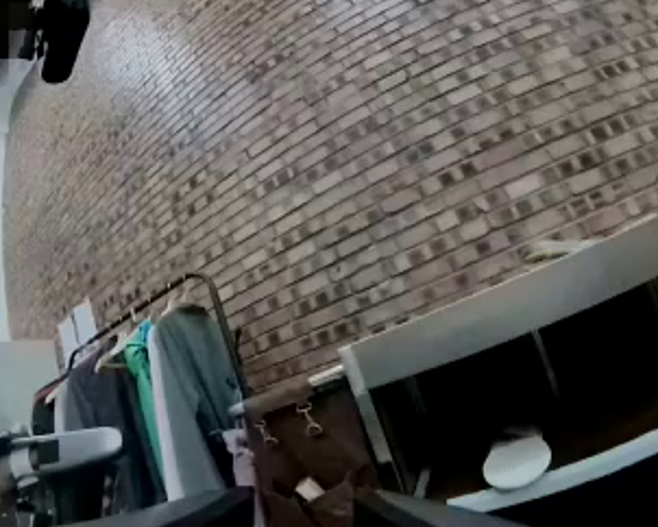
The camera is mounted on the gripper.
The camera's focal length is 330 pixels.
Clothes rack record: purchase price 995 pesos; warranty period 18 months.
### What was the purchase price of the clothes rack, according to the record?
The purchase price of the clothes rack was 995 pesos.

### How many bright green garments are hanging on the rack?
One garment

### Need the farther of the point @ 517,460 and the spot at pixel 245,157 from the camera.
spot at pixel 245,157

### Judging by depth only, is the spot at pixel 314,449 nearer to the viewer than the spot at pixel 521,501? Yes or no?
No

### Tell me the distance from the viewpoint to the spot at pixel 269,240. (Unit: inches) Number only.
47.2

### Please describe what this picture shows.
The picture shows a tilted view of a room with a brick wall, a rack of hanging clothes, a brown fabric item with metal clips, and a white-edged shelving unit with a dark interior.

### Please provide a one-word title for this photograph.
Wardrobe

